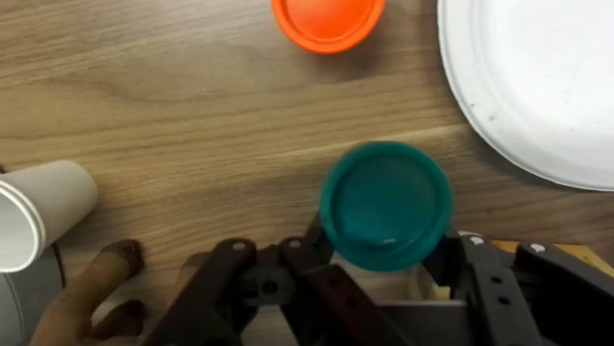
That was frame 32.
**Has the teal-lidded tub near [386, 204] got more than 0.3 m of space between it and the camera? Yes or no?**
No.

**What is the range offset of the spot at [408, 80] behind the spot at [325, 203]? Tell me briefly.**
Looks like 0.074 m.

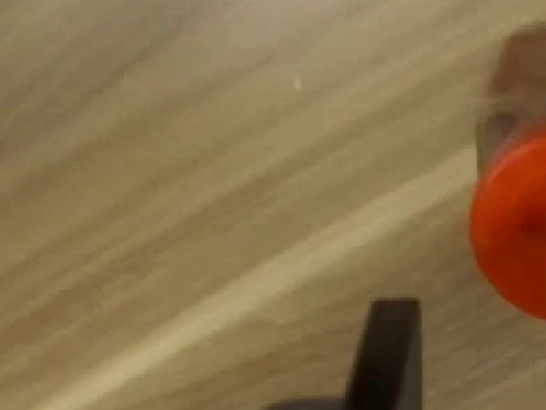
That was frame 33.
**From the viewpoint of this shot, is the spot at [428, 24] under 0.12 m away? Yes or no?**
No.

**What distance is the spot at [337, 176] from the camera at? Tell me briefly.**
0.328 m from the camera.

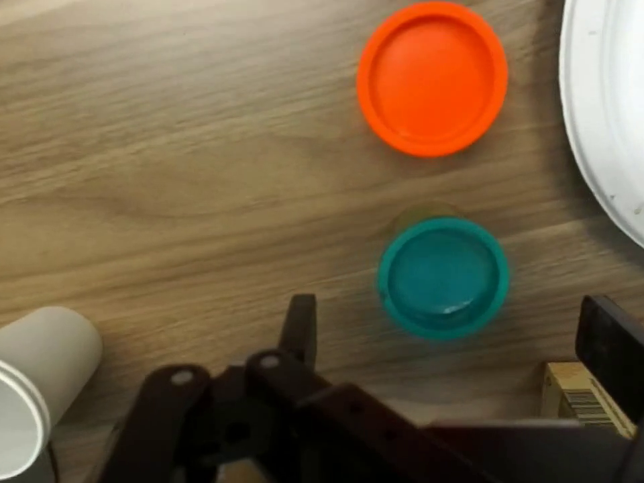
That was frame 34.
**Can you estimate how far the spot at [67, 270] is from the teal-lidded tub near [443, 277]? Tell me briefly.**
I get 0.191 m.

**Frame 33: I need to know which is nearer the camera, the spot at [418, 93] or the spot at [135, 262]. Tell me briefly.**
The nearer one is the spot at [418, 93].

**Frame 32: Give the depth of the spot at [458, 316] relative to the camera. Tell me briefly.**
The depth is 0.091 m.

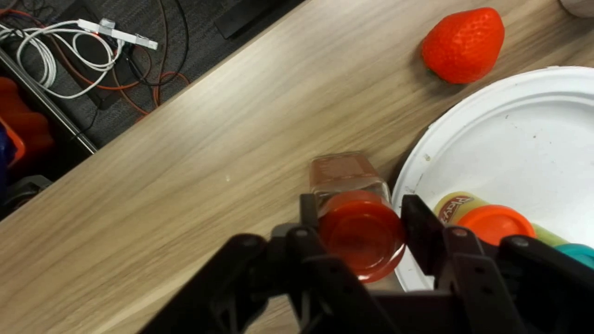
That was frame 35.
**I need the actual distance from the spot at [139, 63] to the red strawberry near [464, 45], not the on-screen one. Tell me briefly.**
~1.346 m

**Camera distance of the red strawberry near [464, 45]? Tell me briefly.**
0.197 m.

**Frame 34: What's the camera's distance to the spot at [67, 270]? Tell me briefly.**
Looks like 0.264 m.

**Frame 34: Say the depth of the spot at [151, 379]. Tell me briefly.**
About 0.110 m from the camera.

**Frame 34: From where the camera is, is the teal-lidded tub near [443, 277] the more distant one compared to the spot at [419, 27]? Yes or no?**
Yes.

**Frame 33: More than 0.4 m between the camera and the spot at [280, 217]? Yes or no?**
No.

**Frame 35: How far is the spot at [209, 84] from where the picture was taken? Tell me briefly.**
About 0.250 m.

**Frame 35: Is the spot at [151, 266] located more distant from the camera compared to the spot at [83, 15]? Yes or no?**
No.

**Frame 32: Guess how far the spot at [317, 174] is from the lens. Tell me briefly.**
That's 0.241 m.

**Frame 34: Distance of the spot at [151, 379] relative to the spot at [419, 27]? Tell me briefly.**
My estimate is 0.134 m.

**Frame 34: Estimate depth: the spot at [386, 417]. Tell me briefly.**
It's 0.088 m away.

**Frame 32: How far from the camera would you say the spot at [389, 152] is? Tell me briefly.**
Maybe 0.137 m.

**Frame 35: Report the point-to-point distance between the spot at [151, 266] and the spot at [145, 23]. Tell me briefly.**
Roughly 1.226 m.

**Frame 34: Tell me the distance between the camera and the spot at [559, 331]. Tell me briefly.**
It's about 0.244 m away.

